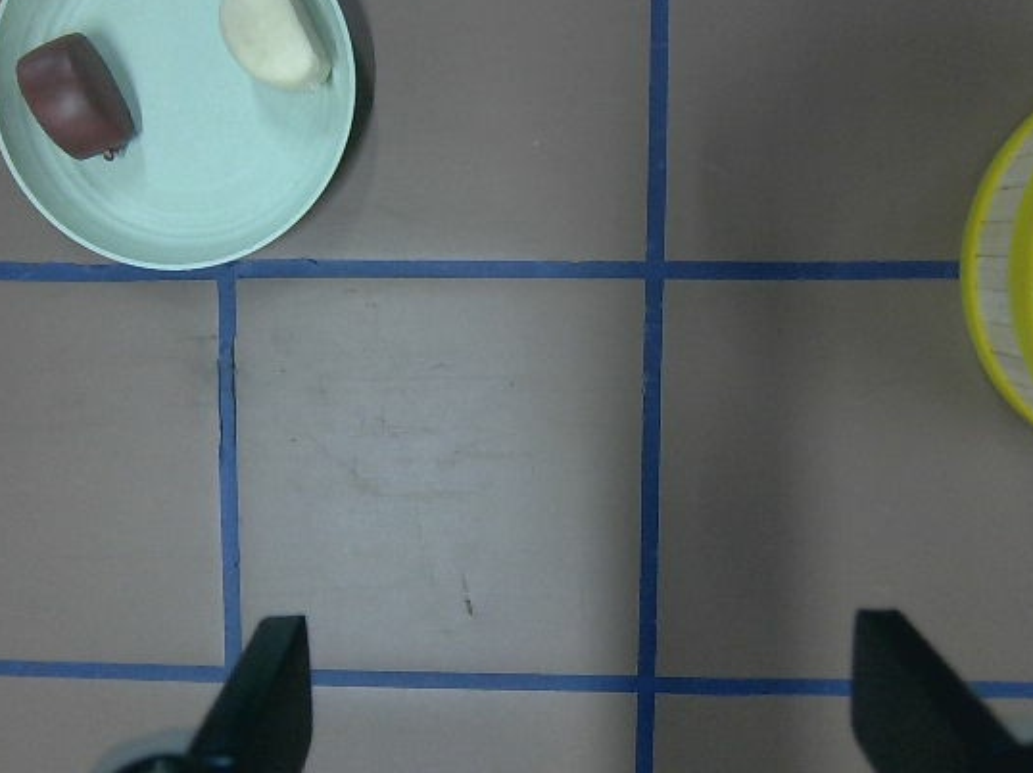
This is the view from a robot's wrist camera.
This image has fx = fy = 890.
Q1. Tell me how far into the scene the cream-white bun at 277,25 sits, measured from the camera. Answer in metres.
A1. The cream-white bun at 277,25 sits about 0.449 metres away.

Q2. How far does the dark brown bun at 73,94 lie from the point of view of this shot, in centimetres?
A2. The depth is 45.6 centimetres.

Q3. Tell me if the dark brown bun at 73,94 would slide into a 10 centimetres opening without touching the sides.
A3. Yes.

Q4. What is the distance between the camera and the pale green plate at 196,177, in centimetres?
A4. It's 49.6 centimetres away.

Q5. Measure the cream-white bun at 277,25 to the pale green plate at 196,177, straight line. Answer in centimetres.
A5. Around 10.1 centimetres.

